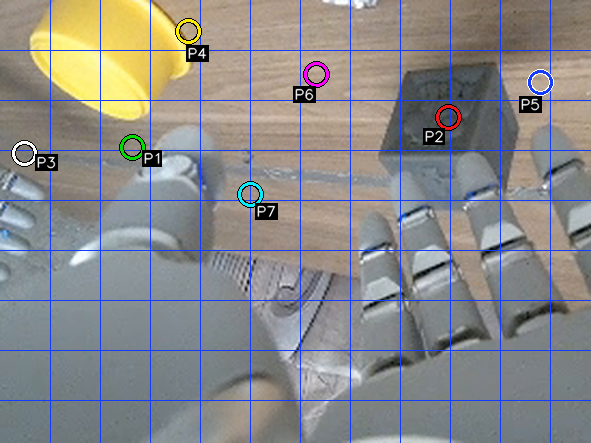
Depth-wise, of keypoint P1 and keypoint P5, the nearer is keypoint P5.
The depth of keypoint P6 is 307 mm.
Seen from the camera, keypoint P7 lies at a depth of 556 mm.
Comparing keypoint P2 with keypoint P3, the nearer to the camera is keypoint P2.
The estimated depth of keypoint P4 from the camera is 330 mm.
